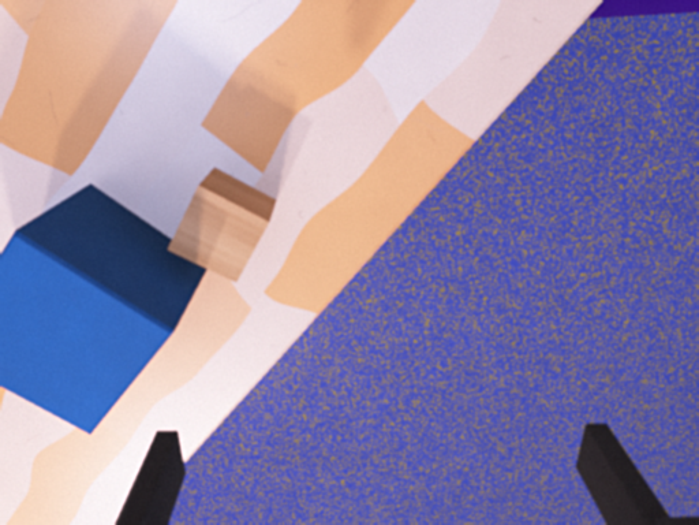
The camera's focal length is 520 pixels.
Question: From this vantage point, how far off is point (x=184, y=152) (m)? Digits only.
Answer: 0.190

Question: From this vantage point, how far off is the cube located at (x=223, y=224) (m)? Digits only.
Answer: 0.174

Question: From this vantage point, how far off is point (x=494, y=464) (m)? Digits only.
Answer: 1.448

